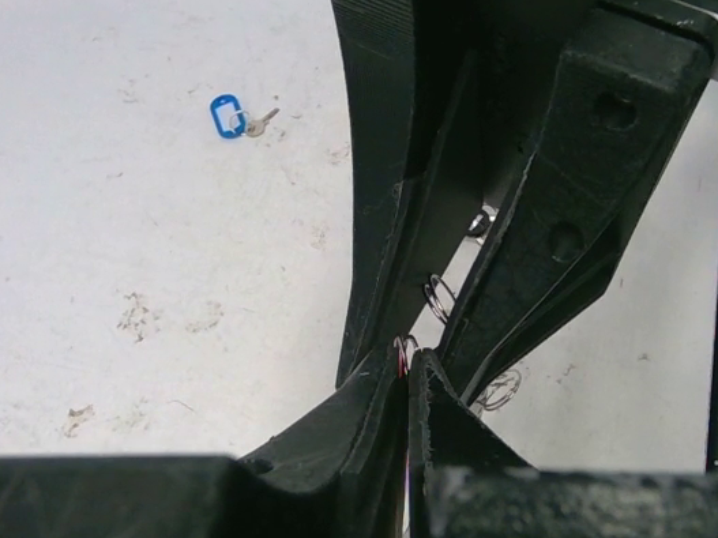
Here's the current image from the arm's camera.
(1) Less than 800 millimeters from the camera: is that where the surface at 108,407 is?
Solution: Yes
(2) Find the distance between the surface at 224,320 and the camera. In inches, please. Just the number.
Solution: 15.1
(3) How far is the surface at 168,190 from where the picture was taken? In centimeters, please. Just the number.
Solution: 45.0
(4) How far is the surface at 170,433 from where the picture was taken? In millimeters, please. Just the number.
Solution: 349
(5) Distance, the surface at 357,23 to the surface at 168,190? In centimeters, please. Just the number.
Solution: 35.4
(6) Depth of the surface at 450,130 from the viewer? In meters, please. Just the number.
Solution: 0.140
